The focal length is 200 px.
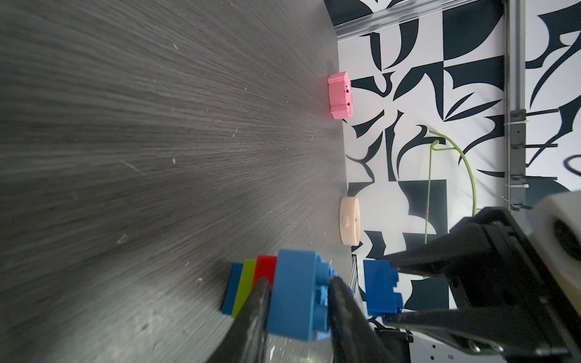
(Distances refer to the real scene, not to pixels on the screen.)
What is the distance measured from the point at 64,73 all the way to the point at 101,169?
1.37 inches

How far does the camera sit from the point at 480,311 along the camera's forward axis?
12.2 cm

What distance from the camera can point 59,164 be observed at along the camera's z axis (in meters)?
0.073

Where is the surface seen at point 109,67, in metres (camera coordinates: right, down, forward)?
(-0.082, -0.044, 0.089)

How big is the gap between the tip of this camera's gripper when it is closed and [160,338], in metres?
0.075

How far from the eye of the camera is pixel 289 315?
77 mm

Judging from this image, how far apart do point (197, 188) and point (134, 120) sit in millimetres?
48

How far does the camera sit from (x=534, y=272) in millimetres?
127

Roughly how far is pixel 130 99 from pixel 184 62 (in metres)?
0.044

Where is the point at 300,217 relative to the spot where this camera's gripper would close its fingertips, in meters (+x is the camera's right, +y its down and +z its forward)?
(0.006, 0.006, 0.192)

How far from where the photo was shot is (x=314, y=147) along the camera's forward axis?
36.9 centimetres

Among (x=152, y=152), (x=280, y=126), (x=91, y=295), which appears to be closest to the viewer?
(x=91, y=295)

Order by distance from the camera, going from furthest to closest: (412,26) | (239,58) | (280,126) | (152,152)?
(412,26), (280,126), (239,58), (152,152)

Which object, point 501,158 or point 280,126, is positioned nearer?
point 280,126

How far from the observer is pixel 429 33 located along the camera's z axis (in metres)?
0.599

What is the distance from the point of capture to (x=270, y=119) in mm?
222

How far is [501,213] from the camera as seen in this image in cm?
15.4

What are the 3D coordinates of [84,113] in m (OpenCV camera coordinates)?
(-0.084, -0.023, 0.080)

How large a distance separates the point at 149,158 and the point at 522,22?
0.825 meters

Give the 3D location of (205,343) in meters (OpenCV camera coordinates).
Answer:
(-0.057, 0.100, 0.128)

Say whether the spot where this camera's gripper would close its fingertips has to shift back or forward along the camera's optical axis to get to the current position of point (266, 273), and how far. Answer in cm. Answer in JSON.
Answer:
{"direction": "forward", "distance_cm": 2.9}

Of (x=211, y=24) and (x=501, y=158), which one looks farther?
(x=501, y=158)

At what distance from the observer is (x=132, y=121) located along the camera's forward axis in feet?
0.314

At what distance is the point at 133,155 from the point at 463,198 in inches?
30.12

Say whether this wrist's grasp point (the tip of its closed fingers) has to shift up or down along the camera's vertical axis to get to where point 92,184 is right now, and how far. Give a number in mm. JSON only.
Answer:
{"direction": "up", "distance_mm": 47}

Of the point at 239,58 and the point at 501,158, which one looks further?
the point at 501,158

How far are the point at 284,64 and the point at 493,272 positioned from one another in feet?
0.911
